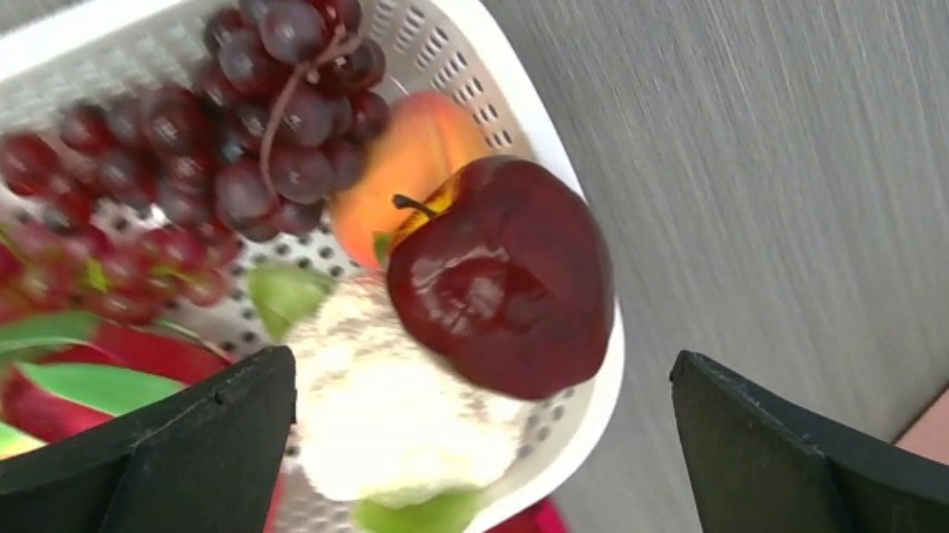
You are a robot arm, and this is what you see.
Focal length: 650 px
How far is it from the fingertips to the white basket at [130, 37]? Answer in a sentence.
Distance is 0.177 metres.
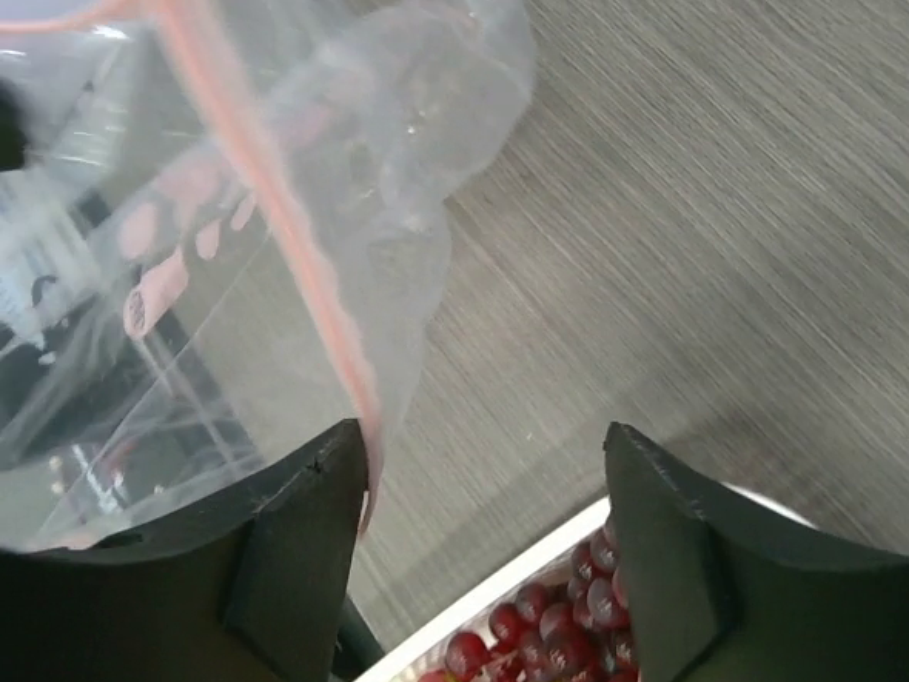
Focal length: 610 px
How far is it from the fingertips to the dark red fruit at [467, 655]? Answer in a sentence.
Distance is 0.202 metres.
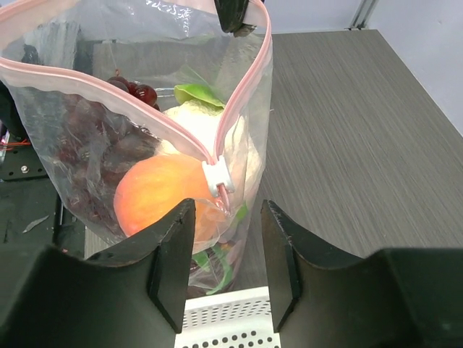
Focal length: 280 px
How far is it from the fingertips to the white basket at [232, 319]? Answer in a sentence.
Distance is 0.254 metres.
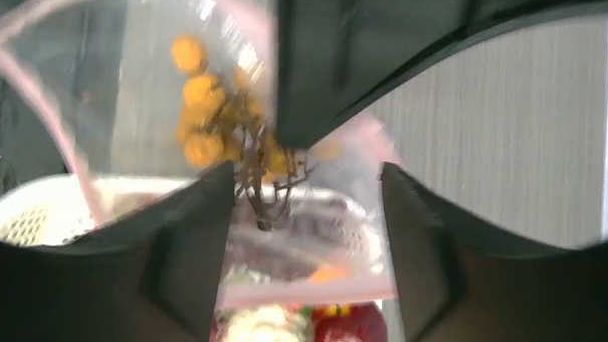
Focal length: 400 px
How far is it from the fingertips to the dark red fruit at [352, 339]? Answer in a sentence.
Distance is 0.252 metres.
